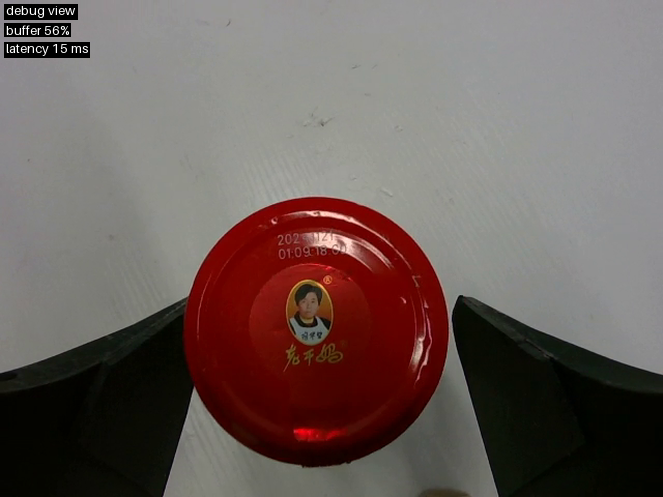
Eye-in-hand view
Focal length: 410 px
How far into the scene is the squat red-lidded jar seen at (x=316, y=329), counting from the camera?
3.7in.
